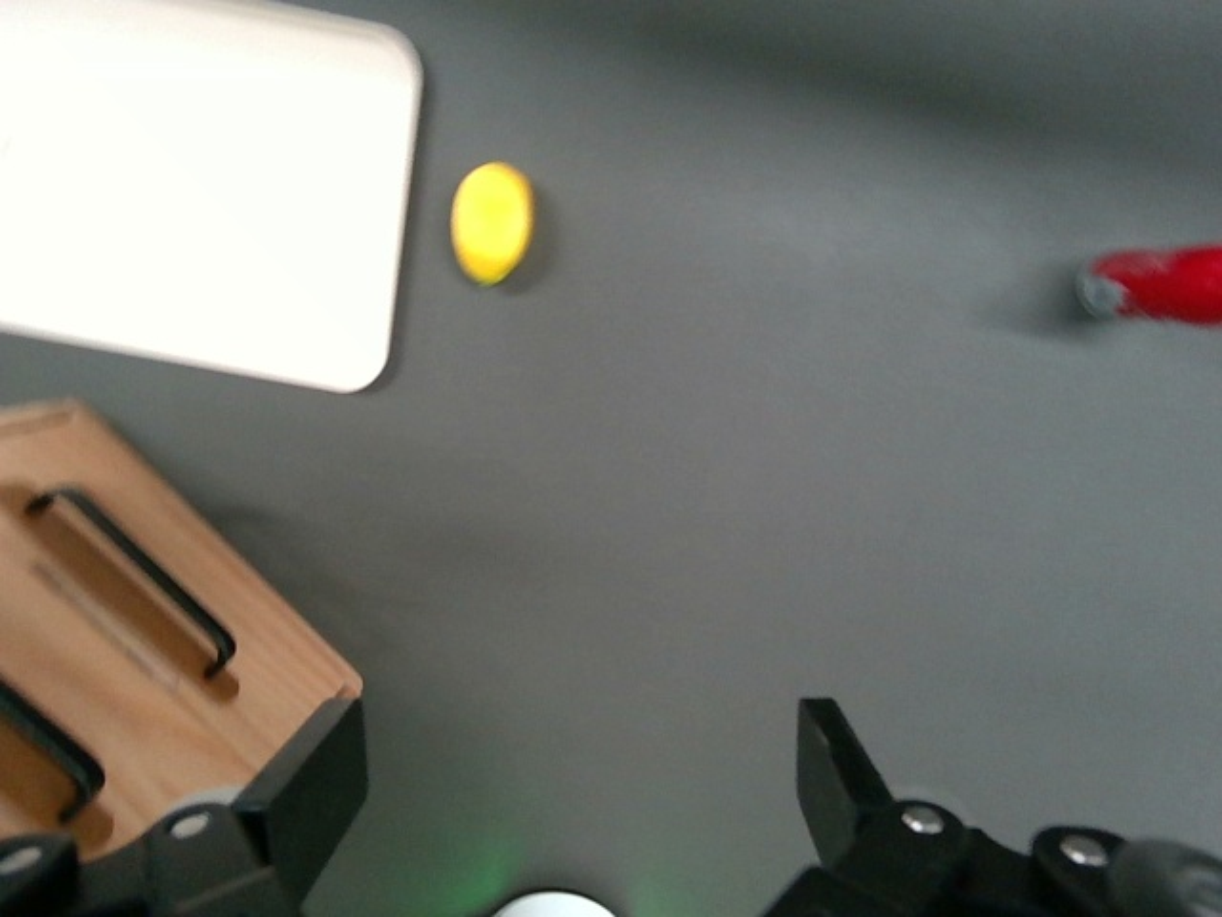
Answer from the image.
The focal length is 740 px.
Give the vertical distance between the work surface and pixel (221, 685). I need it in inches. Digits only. 5.0
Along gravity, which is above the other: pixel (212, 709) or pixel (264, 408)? pixel (212, 709)
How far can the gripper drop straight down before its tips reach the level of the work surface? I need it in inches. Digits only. 17.9
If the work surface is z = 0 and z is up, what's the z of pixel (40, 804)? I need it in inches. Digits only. 10.8
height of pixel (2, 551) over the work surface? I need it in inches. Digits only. 6.5
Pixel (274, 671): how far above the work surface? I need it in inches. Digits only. 3.0
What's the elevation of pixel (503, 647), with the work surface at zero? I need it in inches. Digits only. 0.0
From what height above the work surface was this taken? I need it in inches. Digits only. 23.3
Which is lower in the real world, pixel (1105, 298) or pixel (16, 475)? pixel (1105, 298)
